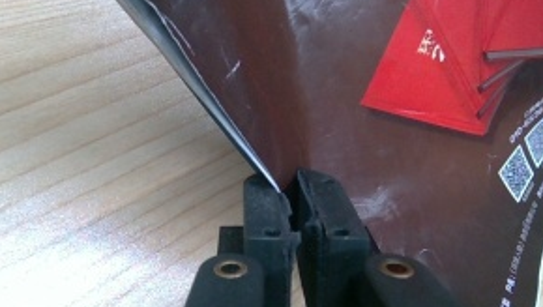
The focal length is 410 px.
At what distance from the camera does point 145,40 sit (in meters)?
0.147

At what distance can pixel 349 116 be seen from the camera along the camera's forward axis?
12.2 centimetres

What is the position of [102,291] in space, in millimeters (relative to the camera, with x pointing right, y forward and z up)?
(-45, 102, -36)

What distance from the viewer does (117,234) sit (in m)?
0.110

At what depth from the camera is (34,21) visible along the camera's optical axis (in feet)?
0.441

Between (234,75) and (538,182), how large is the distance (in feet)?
0.491

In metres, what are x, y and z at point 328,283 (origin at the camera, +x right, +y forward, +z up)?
(0.010, 0.073, -0.024)

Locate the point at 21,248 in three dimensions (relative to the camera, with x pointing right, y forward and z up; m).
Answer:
(-0.065, 0.100, -0.024)

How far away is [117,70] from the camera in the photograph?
13.7 centimetres

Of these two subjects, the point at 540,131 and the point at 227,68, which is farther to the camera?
the point at 540,131

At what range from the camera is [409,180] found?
0.140 meters

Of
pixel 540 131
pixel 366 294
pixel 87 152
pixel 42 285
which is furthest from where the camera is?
pixel 540 131

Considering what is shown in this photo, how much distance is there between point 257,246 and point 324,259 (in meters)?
0.012

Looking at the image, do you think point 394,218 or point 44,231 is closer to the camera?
point 44,231

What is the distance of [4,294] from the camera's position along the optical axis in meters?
0.093

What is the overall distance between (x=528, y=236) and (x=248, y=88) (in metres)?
0.133

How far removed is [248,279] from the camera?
2.53 inches

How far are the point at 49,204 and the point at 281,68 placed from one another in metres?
0.073

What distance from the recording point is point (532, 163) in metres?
0.175

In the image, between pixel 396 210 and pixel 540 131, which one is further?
pixel 540 131

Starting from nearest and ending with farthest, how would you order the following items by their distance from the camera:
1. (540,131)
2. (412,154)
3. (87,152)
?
(87,152) < (412,154) < (540,131)

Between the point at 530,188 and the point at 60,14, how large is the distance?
191 millimetres
